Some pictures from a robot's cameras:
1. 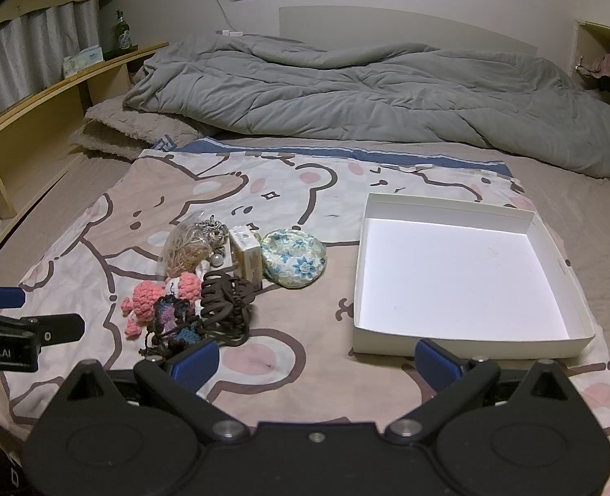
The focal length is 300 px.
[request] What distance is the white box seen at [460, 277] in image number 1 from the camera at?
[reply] 15.5 in.
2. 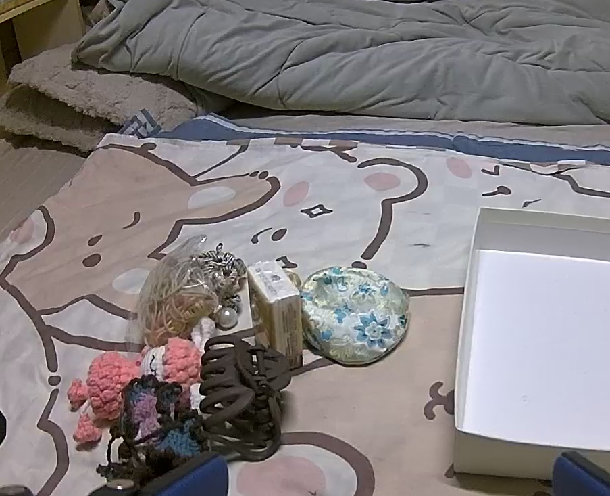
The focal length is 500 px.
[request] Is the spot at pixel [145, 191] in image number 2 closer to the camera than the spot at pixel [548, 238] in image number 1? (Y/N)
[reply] N.
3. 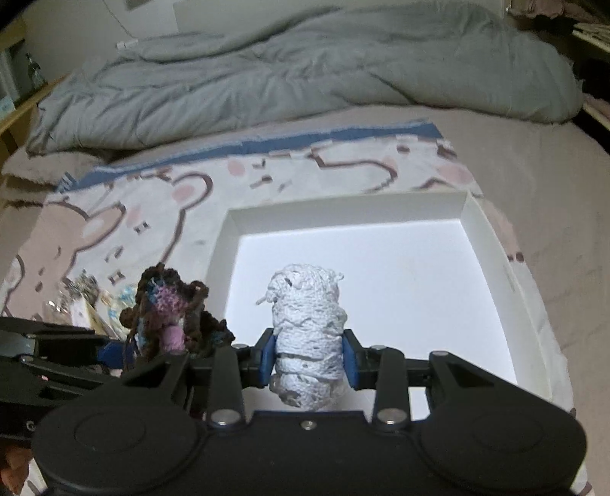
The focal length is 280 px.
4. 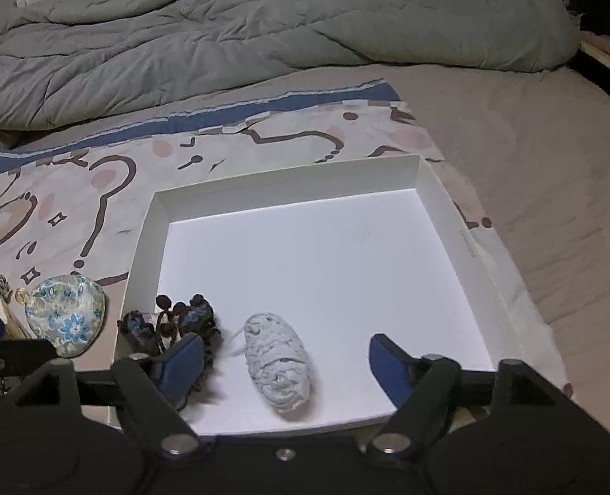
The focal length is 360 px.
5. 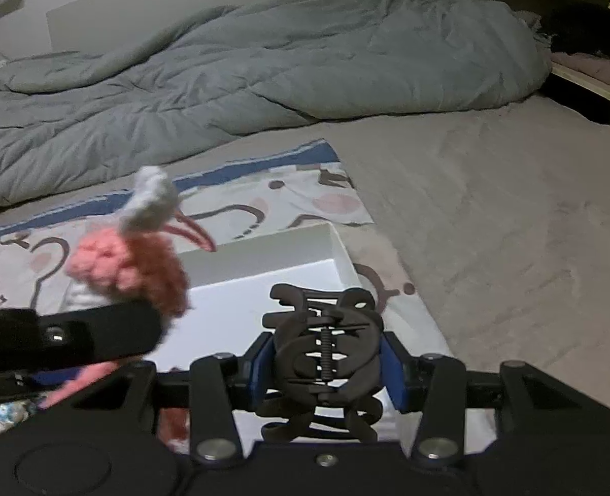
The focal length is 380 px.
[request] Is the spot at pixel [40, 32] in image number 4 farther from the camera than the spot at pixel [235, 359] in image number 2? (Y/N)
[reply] Y.
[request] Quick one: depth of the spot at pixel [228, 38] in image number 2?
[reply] 33.5 in.
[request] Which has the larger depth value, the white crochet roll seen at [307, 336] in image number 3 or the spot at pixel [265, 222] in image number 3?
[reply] The spot at pixel [265, 222] in image number 3.
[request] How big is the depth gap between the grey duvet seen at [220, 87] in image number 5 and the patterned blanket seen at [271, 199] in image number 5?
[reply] 7.6 in.
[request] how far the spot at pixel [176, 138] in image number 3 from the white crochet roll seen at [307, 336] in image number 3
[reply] 27.9 in.
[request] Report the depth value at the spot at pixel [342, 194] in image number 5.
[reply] 20.5 in.
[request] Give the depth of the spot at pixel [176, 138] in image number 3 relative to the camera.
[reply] 24.6 in.
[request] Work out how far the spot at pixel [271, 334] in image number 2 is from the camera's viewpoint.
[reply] 14.8 in.
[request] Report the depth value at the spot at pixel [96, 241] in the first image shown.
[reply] 20.0 in.
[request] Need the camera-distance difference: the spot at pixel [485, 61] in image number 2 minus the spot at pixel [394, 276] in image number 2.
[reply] 12.3 in.
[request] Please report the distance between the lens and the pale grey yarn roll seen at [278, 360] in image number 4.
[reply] 9.9 in.
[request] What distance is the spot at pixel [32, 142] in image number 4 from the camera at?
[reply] 25.5 in.
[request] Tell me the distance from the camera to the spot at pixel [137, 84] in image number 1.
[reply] 27.9 in.
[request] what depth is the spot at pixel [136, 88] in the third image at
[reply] 23.3 in.
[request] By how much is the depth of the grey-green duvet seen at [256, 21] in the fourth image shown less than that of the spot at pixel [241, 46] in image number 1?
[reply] 10.5 in.
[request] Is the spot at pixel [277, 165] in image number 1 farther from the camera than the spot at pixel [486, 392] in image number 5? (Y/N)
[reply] Y.
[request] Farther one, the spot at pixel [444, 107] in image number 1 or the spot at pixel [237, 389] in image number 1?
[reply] The spot at pixel [444, 107] in image number 1.
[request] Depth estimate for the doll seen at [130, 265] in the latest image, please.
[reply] 4.8 in.
